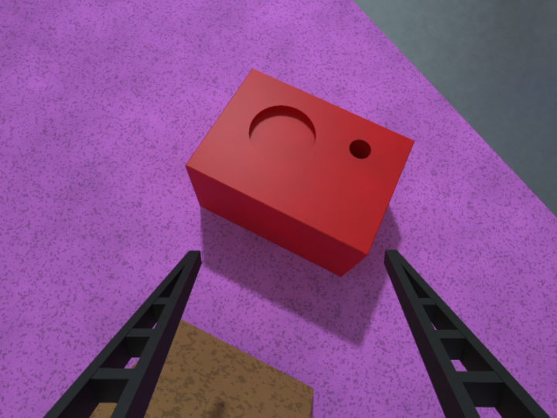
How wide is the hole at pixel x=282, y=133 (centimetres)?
3.8 centimetres.
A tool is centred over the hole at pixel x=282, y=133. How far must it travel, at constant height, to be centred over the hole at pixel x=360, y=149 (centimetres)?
4.5 centimetres.
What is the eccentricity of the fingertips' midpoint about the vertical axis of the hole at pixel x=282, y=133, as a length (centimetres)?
8.5 centimetres.
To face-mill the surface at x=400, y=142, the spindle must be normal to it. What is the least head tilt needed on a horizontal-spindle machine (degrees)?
90 degrees.
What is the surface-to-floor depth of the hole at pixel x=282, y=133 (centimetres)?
0.5 centimetres.
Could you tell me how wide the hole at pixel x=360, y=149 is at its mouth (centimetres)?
1.3 centimetres.
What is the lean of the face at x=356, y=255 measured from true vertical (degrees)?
0 degrees.
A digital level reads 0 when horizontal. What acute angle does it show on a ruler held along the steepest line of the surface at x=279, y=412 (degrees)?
58 degrees.
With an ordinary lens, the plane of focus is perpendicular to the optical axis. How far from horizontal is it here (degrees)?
22 degrees.
